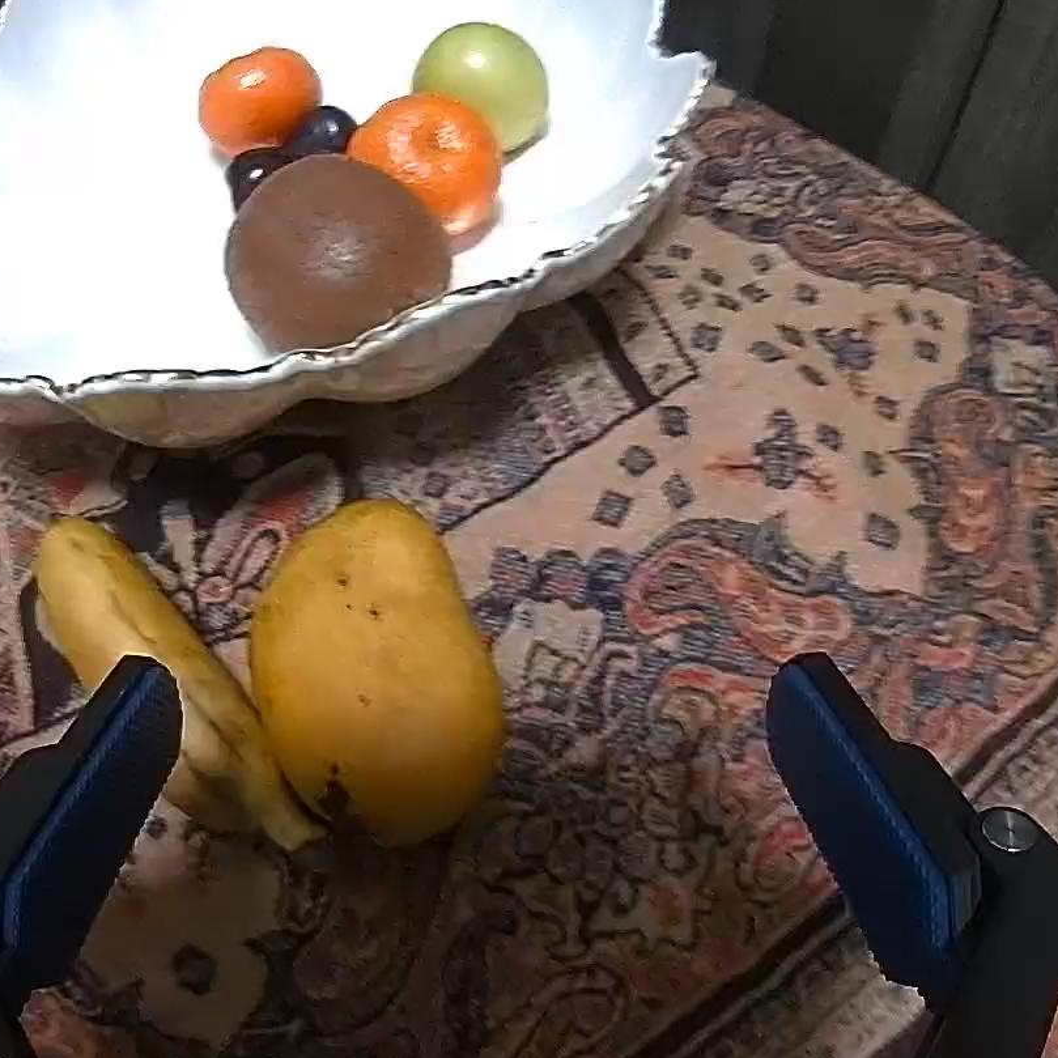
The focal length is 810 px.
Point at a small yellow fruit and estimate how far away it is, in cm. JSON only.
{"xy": [377, 683], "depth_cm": 14.4}
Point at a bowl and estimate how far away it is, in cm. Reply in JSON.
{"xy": [42, 217], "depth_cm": 25.8}
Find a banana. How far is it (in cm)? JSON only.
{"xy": [101, 600], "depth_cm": 16.3}
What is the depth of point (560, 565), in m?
0.196
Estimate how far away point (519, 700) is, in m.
0.176
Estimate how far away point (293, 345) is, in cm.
19.8
